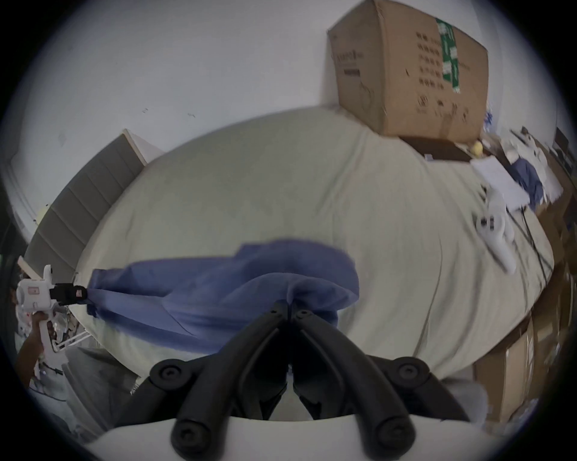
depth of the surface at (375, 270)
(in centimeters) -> I'd say 19.8 cm.
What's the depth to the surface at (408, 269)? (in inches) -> It's 7.3 in away.
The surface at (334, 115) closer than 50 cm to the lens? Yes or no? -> No.
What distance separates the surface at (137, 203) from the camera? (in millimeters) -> The surface at (137, 203) sits about 510 mm away.
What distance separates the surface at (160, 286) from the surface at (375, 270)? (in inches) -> 13.3 in
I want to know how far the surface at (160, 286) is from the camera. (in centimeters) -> The surface at (160, 286) sits about 23.3 cm away.
